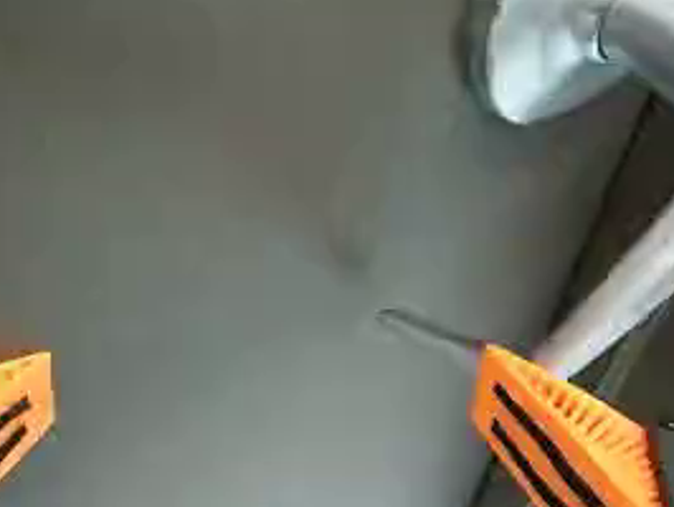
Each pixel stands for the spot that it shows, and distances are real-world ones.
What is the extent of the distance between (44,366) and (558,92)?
0.547 ft

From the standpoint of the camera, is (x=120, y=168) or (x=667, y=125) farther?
(x=667, y=125)

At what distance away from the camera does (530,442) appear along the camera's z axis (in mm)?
167

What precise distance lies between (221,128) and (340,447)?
0.668ft

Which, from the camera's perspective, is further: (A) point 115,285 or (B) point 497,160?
(B) point 497,160

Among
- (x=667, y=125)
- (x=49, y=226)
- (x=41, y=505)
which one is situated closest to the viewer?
(x=49, y=226)

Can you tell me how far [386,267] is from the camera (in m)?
0.221

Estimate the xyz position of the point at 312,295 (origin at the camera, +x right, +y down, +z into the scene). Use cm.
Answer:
(-0.9, 1.4, 20.4)

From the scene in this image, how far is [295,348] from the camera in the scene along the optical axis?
0.219 metres

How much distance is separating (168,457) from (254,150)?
12.6 centimetres

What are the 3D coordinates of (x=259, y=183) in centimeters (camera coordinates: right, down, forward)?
(-2.1, -1.8, 15.7)

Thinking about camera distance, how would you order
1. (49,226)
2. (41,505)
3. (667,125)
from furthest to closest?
(667,125), (41,505), (49,226)

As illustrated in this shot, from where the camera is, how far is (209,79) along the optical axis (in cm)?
12.9

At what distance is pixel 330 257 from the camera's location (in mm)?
197

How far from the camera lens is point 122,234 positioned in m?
0.140

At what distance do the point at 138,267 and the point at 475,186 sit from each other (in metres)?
0.124

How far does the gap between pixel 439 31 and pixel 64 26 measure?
9.8cm

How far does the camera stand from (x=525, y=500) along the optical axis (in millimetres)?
470

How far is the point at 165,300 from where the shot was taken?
164 mm

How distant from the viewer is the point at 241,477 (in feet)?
0.849

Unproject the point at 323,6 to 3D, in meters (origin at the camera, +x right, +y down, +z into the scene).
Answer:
(-0.003, -0.056, 0.134)

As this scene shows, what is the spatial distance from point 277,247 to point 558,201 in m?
0.143

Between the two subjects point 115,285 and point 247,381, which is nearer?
point 115,285
